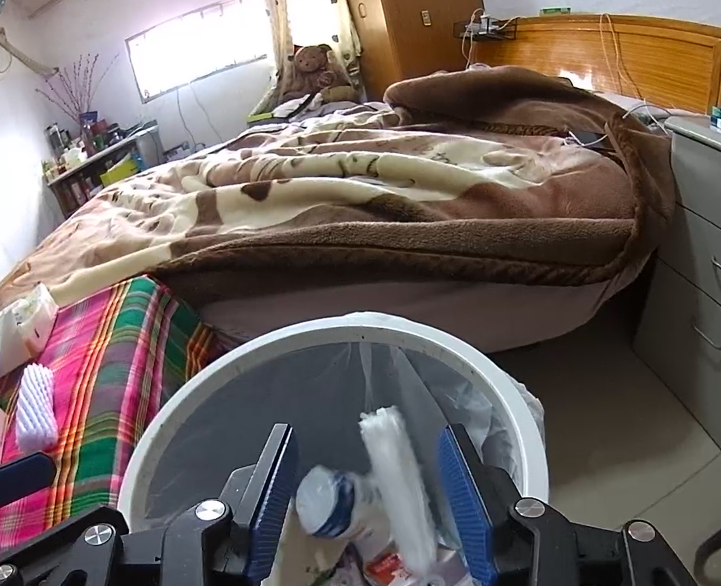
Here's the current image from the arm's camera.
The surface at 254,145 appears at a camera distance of 1.438 m.
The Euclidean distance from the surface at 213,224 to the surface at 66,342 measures 0.405 m.
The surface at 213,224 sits 0.712 m from the camera.
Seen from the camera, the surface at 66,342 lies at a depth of 0.355 m.
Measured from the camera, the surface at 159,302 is 0.427 m away.
